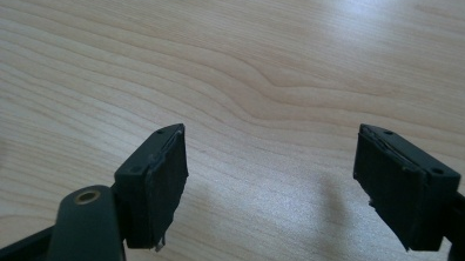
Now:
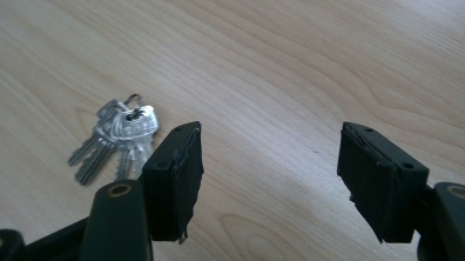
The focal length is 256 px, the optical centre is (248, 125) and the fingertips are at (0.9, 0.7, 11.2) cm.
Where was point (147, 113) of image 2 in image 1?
out of view
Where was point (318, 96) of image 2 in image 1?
[203, 90]
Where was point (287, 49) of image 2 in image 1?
[165, 50]
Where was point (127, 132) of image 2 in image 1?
out of view
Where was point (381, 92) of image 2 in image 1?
[273, 73]
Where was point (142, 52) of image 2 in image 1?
out of view
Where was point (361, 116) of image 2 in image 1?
[254, 102]
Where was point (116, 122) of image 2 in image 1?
out of view
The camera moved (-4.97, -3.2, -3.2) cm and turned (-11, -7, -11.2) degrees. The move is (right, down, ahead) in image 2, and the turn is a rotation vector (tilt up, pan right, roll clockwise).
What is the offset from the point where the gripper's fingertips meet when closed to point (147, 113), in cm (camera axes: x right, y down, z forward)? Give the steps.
In image 1: out of view, so can't triangulate
Depth by eye ≈ 17.0 cm
Right of the camera = (x - centre x) · depth / focal length = (147 - 248) · 17.0 / 256 = -6.7 cm
Down from the camera = (y - centre y) · depth / focal length = (113 - 125) · 17.0 / 256 = -0.8 cm
From the fingertips = (right, down, depth) - fingertips = (-6.7, -0.8, 17.0) - (0.9, 0.7, 11.2) = (-7.6, -1.5, 5.8) cm
Between the fingers? no
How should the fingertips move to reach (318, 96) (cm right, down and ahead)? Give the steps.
In image 1: (203, 90)
Lens distortion: small
Without the rotation = (203, 90) rotated by (11, 7, 11.2) degrees = (246, 34)
Disparity in x = 246 - 318 = -72 px
Pixels from centre = 246 - 248 = -2 px
Depth = (focal length · move right - pixels from centre · move ahead) / disparity = (256 · (-4.97) - (-2) · (-3.2)) / (-72) = (-1272.32 - 6.4) / (-72) = -1278.72 / (-72) = 17.8 cm
Right of the camera = (x - centre x) · depth / focal length = (318 - 248) · 17.8 / 256 = 4.9 cm
Down from the camera = (y - centre y) · depth / focal length = (96 - 125) · 17.8 / 256 = -2.0 cm
From the fingertips = (right, down, depth) - fingertips = (4.9, -2.0, 17.8) - (0.9, 0.7, 11.2) = (4.0, -2.7, 6.6) cm
Between the fingers? no
